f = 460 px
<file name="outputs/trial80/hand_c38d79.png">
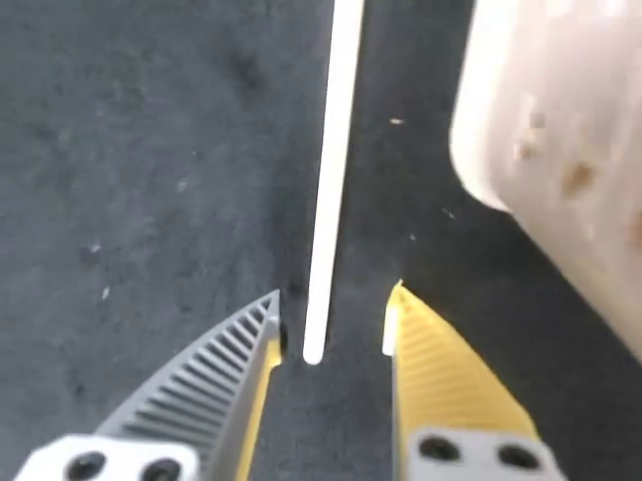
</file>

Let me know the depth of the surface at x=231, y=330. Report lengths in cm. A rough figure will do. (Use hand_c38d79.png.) Its depth is about 11 centimeters.
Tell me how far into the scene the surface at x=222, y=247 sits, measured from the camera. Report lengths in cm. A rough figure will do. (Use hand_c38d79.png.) I'd estimate 13 centimeters.
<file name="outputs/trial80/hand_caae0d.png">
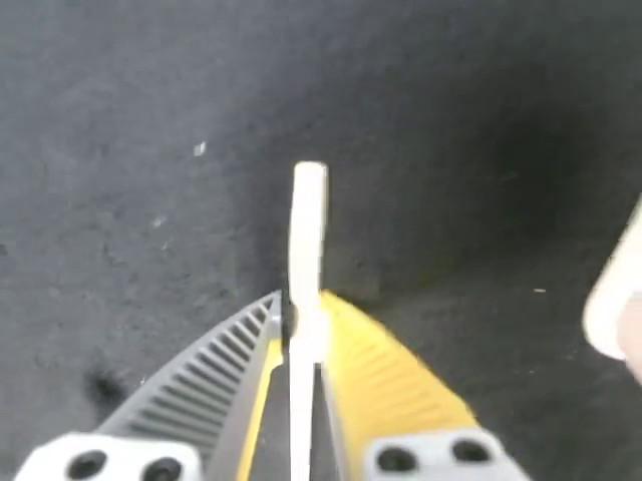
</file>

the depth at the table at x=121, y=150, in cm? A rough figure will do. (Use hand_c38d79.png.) The table at x=121, y=150 sits about 11 centimeters away.
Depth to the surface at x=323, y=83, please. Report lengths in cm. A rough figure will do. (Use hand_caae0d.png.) Depth: 9 centimeters.
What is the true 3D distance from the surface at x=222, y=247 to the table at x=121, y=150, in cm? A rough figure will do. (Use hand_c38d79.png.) Roughly 4 centimeters.
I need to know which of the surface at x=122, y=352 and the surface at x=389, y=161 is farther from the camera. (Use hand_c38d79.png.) The surface at x=122, y=352, I'd say.
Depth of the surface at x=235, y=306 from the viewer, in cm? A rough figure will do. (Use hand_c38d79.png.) Roughly 13 centimeters from the viewpoint.
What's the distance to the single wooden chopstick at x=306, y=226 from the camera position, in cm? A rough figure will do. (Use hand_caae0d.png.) Roughly 10 centimeters.
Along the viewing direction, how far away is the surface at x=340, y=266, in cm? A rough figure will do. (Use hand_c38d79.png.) Approximately 13 centimeters.
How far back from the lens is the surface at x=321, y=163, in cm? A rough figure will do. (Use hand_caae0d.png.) About 10 centimeters.
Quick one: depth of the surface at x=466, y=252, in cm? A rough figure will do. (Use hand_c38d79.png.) Approximately 13 centimeters.
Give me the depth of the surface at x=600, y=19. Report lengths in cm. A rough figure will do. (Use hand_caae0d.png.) 8 centimeters, roughly.
